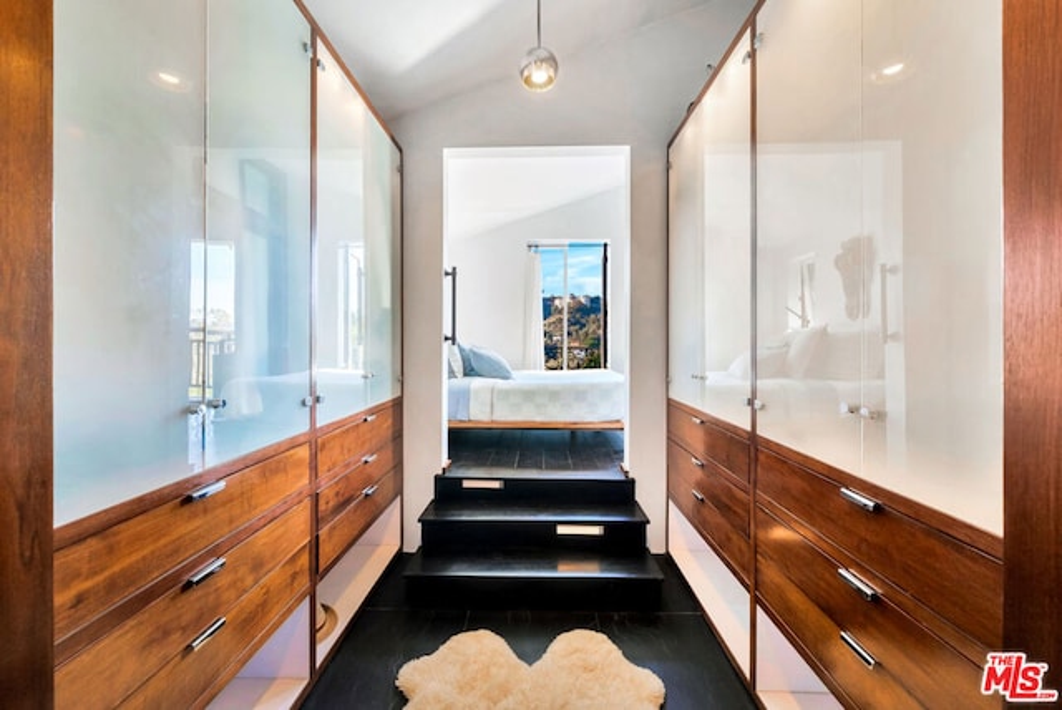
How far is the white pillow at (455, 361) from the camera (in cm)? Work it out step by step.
Edge pixels: (453, 345), (457, 378)
Actual size ≈ 30.4 cm
Size in pixels = √((457 - 453)² + (378 - 345)²) = 33 px
Focal length ≈ 460 px
Depth = focal length · actual size / size in pixels = 460 · 30.4 / 33 = 423.8 cm
